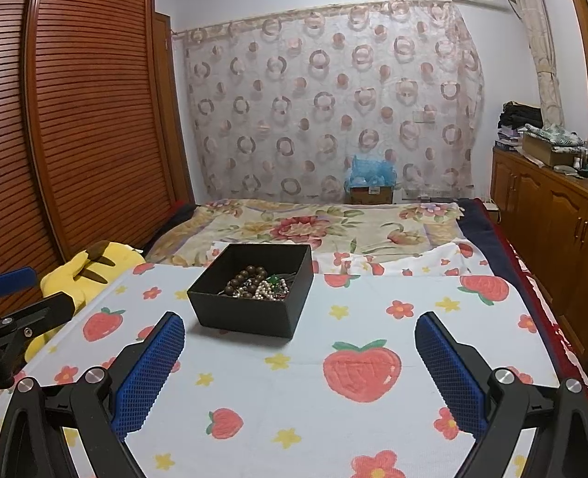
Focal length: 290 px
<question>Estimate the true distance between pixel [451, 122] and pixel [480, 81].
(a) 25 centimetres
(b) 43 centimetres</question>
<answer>(b)</answer>
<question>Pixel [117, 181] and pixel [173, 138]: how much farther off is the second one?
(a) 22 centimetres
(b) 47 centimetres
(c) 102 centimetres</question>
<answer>(c)</answer>
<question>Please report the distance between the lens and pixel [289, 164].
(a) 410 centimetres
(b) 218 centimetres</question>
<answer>(b)</answer>
